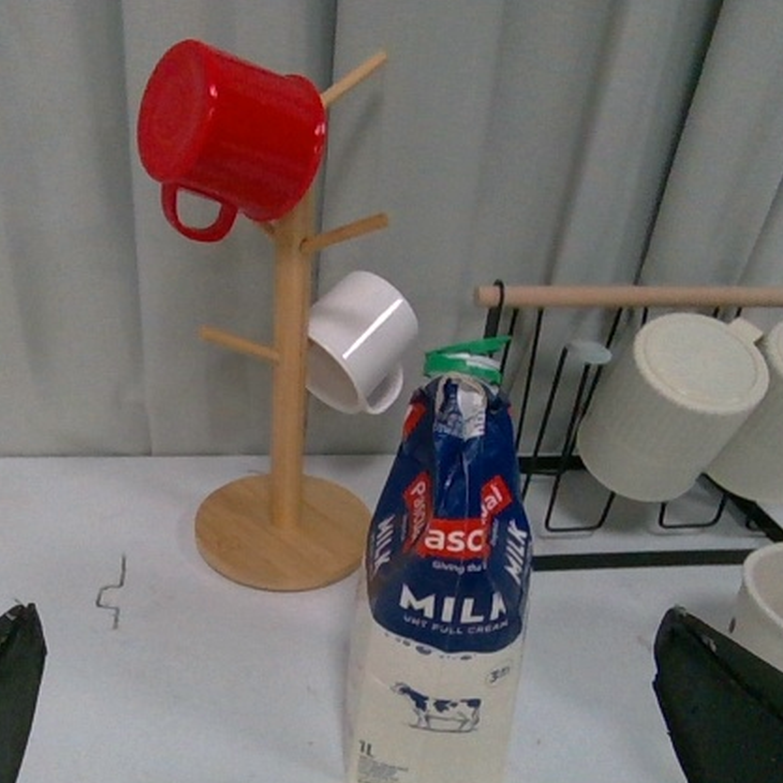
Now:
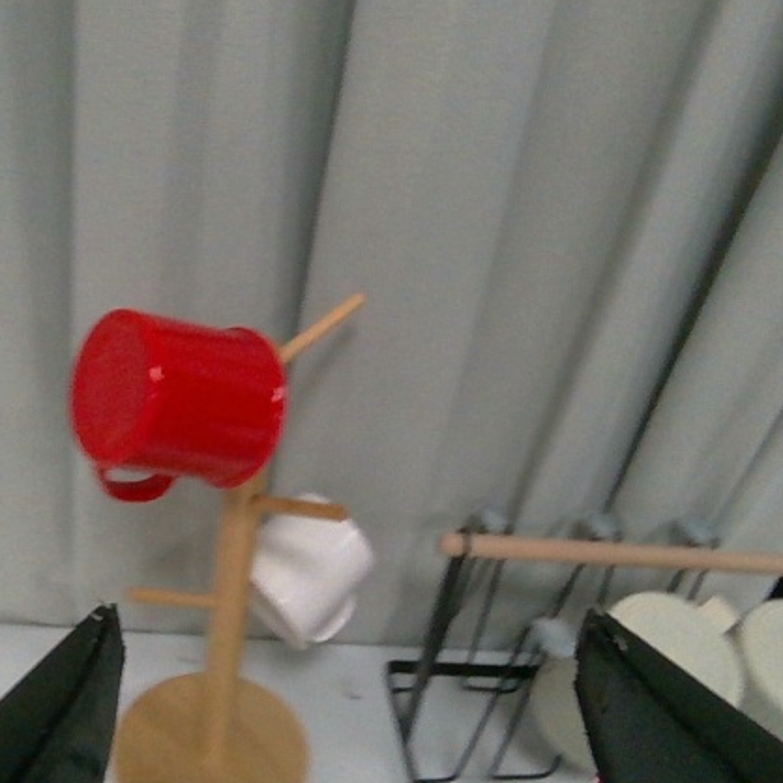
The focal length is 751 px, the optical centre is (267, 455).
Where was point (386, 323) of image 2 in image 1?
[410, 88]
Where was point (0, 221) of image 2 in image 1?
[57, 27]
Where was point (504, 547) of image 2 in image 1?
[538, 295]
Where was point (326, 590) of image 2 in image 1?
[377, 347]
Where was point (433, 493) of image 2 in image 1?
[469, 273]
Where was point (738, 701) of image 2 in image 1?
[762, 396]
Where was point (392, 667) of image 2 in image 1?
hidden
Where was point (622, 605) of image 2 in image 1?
[656, 321]
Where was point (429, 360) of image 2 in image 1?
[453, 125]
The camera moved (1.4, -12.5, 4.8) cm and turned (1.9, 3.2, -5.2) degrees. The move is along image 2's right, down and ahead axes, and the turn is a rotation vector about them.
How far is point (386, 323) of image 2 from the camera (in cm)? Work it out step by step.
Same point in image 1: (410, 88)
Lens distortion: small
With the camera's turn undone = (410, 88) rotated by (-1.9, -3.2, 5.2) degrees = (396, 134)
Shift in y = 134 − 323 = -189 px
Pixels from centre = 134 − 455 = -321 px
Depth = (focal length × move down − pixels from centre × move ahead) / shift = (751 × (-12.5) − (-321) × 4.8) / (-189) = (-9387.5 − (-1540.8)) / (-189) = -7846.7 / (-189) = 41.5 cm
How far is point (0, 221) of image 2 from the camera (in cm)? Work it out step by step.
Same point in image 1: (57, 27)
Lens distortion: small
With the camera's turn undone = (57, 27) rotated by (-1.9, -3.2, 5.2) degrees = (54, 34)
Shift in y = 34 − 221 = -187 px
Pixels from centre = 34 − 455 = -421 px
Depth = (focal length × move down − pixels from centre × move ahead) / shift = (751 × (-12.5) − (-421) × 4.8) / (-187) = (-9387.5 − (-2020.8)) / (-187) = -7366.7 / (-187) = 39.4 cm
